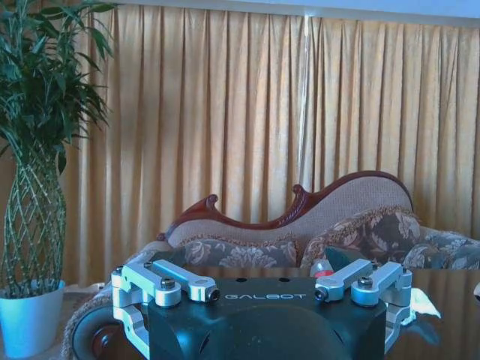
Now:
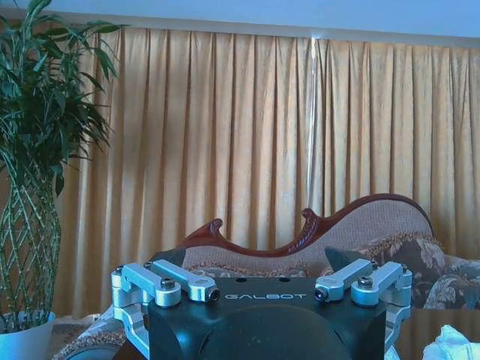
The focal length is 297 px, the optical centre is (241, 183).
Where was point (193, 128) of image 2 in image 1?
[189, 107]
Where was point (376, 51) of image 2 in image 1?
[369, 29]
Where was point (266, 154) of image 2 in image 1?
[259, 133]
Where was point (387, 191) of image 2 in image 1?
[373, 168]
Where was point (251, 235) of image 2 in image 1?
[245, 208]
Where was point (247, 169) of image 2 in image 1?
[241, 146]
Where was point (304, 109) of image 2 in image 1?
[297, 88]
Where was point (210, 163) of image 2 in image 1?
[205, 141]
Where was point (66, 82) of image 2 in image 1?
[64, 62]
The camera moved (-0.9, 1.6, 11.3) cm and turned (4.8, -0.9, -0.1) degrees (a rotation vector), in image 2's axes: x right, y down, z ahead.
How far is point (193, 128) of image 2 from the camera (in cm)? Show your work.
In image 1: (189, 107)
Lens distortion: small
With the camera's turn undone = (189, 107) rotated by (-4.8, 0.9, 0.1) degrees = (195, 133)
Parallax in y = 133 - 128 = 5 px, too small to triangulate
Depth ≈ 233.3 cm
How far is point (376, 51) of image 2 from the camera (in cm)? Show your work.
In image 1: (369, 29)
Lens distortion: small
With the camera's turn undone = (369, 29) rotated by (-4.8, 0.9, 0.1) degrees = (370, 59)
Parallax in y = 59 - 51 = 8 px, too small to triangulate
Depth ≈ 248.1 cm
